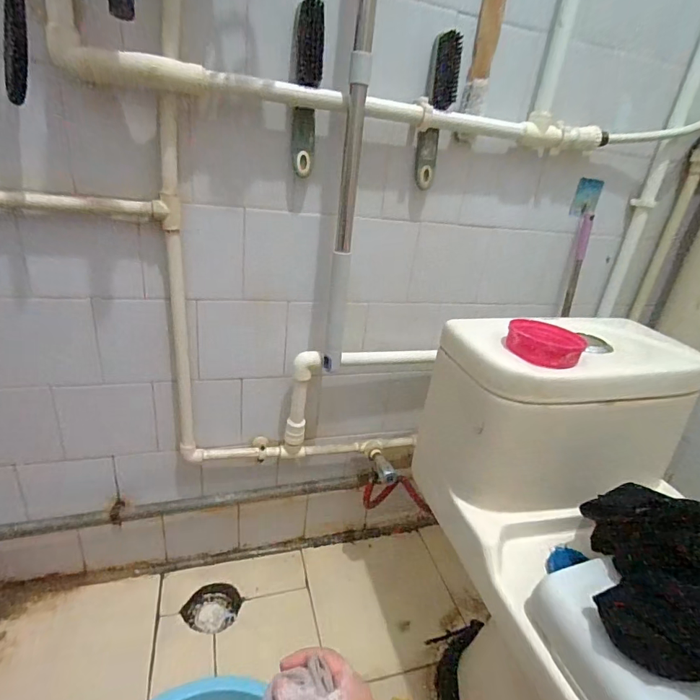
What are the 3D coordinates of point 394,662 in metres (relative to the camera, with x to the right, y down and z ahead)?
(0.083, 0.588, 0.800)

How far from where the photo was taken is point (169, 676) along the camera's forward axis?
0.742 m

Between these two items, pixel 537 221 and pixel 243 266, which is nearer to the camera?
pixel 243 266

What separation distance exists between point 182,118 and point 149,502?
0.670 meters

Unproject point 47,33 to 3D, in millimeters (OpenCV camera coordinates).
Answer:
(-344, -361, 485)

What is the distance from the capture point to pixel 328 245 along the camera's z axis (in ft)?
2.351

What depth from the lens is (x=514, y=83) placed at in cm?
72.0

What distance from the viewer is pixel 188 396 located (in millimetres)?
737

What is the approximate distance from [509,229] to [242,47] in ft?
1.710

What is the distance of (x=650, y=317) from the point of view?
98.9cm

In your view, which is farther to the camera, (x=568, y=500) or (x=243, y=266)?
(x=243, y=266)

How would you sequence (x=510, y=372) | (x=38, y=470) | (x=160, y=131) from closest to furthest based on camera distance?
(x=510, y=372) → (x=160, y=131) → (x=38, y=470)

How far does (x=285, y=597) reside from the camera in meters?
0.891

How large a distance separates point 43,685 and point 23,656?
7.1cm

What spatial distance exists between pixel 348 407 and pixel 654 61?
33.52 inches

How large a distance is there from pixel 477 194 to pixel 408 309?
0.239 metres

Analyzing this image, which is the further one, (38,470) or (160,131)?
(38,470)

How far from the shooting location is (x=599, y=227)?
0.879 metres

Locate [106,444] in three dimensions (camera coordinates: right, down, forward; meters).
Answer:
(-0.435, 0.168, 0.760)

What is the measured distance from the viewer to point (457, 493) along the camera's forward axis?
1.938 ft

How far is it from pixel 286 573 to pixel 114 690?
1.145ft

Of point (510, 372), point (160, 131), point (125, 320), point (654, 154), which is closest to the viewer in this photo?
point (510, 372)

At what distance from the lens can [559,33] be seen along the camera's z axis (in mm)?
646
